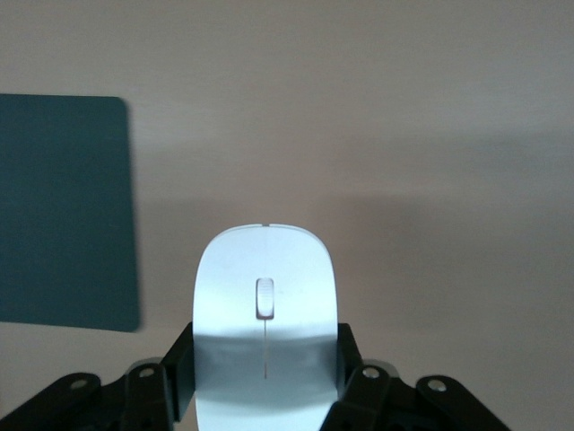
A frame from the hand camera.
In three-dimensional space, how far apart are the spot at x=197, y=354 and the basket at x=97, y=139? No basket in this image
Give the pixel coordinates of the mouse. x=266, y=314
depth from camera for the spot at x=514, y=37 Approximately 24.9 cm
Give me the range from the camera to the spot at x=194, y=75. Approximately 27.1 cm
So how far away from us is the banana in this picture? Banana not visible
